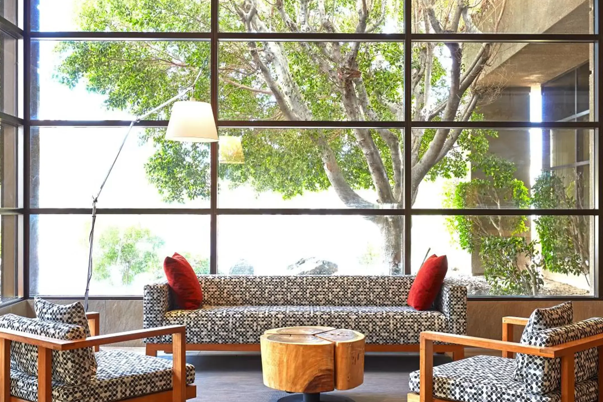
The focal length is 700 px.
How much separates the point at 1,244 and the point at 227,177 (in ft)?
6.91

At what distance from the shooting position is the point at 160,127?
6.70m

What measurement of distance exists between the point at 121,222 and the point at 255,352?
178 centimetres

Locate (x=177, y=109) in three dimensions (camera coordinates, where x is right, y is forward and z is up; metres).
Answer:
(-0.91, 5.18, 0.68)

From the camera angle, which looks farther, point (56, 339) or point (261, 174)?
point (261, 174)

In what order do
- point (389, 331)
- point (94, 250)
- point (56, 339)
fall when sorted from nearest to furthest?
point (56, 339)
point (389, 331)
point (94, 250)

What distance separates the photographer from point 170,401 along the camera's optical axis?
3831mm

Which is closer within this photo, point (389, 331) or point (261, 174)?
point (389, 331)

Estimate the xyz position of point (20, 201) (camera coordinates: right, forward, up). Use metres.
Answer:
(-2.63, 6.58, -0.01)

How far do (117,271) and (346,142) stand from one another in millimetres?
2490

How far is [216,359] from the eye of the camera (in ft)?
19.6

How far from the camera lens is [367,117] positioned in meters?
6.73

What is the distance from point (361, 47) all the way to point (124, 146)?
2448mm

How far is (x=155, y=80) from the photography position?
671 centimetres

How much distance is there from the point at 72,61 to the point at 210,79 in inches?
52.1

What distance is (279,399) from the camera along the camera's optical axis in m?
4.66

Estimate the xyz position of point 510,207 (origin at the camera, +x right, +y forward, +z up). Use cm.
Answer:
(199, 670, -6)

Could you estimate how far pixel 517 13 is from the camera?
677 centimetres

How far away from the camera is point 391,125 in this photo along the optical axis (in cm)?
670

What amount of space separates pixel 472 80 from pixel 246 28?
7.30 ft

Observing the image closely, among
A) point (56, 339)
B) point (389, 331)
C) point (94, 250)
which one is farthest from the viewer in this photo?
point (94, 250)

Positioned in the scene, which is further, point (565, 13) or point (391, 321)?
point (565, 13)

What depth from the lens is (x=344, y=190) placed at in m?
6.70
